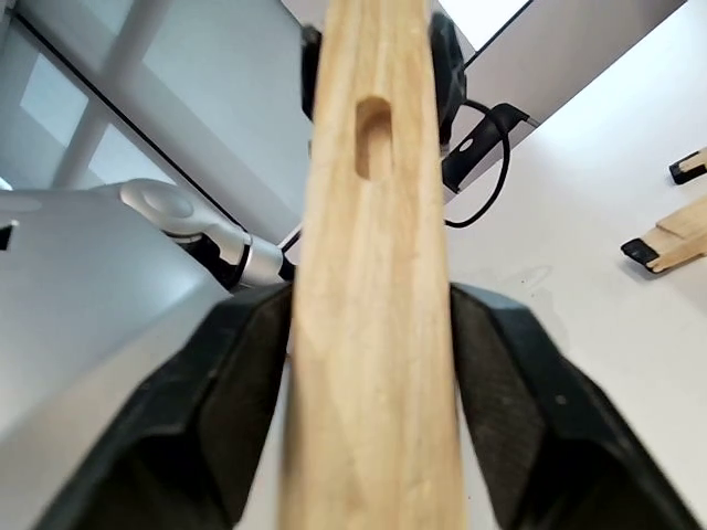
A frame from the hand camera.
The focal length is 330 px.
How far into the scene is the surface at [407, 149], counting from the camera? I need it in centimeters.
Roughly 10.3 centimeters.
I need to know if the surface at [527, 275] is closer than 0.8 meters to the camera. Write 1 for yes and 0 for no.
1
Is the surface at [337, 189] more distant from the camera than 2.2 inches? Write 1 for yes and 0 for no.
1
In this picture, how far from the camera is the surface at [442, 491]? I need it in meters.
It's about 0.068 meters away.
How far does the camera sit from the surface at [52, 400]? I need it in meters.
I'd say 0.116 meters.
